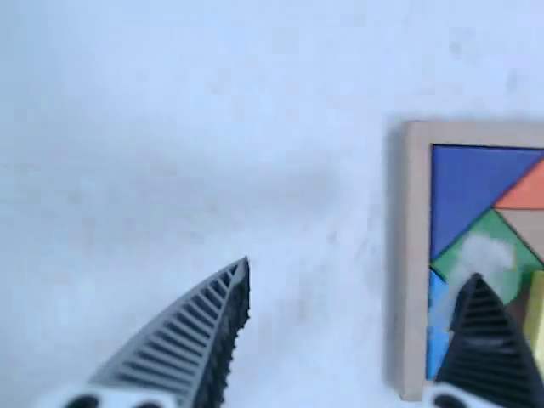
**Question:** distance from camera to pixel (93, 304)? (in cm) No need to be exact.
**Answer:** 17 centimeters

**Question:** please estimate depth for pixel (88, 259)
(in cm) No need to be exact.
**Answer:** 17 centimeters

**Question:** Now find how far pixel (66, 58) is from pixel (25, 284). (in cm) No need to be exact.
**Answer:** 10 centimeters

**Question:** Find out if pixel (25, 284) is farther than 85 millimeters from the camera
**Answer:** yes

